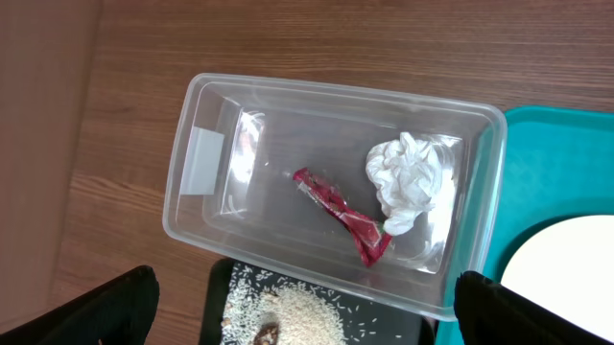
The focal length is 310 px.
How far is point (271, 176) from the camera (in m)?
0.421
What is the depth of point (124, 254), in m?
0.496
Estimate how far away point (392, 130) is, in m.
0.375
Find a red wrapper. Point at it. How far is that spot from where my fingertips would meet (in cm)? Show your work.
Where the fingertips would meet: pixel (305, 283), depth ≈ 9.5 cm
Red wrapper: pixel (371, 240), depth ≈ 35.4 cm
Forward = object depth − fingertip depth = 35.4 − 9.5 = 25.9 cm
Right of the fingertips ≈ 7.3 cm
Down from the fingertips ≈ 4.2 cm
Straight-line distance = √(forward² + right² + down²) = √(25.9² + 7.3² + 4.2²) = 27.2 cm
